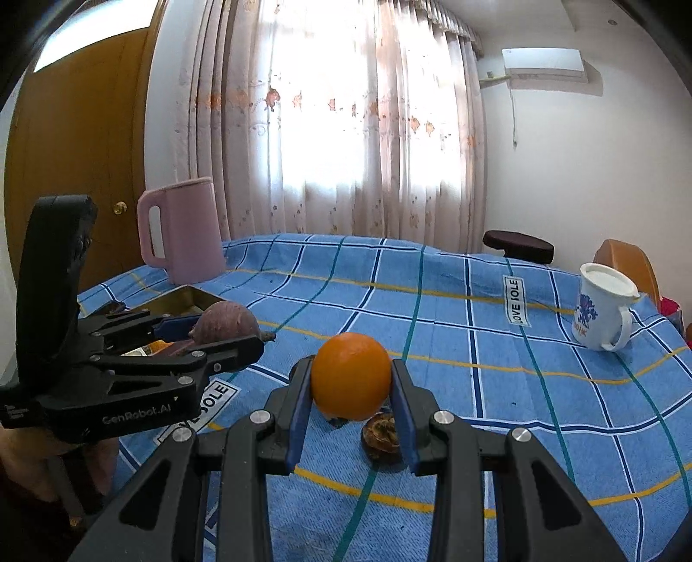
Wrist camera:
- What's the distance from my viewpoint to pixel <206, 199>?
- ~45.9 centimetres
- Find the distance between the orange @ <351, 376> and the camera.
- ~10.1 centimetres
- Is pixel <170, 154> at less than 50 centimetres from the camera? Answer yes or no.
- No
- Quick check: how far is pixel <373, 276> from the orange @ <351, 376>?
- ~34.7 centimetres
- Camera-to-pixel <152, 397> range?
- ~8.0 centimetres
